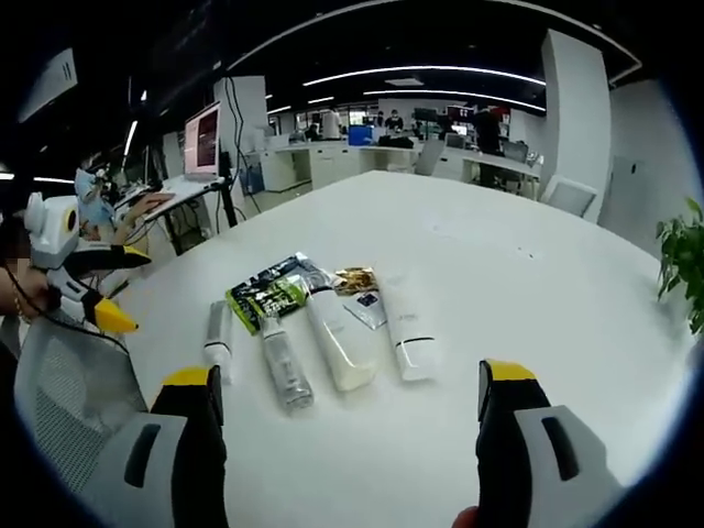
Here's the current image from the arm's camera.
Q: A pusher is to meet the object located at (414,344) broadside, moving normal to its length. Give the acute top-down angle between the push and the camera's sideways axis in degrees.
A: 1°.
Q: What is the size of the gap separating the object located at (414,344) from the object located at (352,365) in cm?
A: 2.3 centimetres.
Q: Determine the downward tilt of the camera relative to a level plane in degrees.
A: 33°.
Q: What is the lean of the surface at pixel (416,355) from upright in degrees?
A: 85°.
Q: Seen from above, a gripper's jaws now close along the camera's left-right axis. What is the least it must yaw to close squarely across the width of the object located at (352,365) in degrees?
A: 19°.
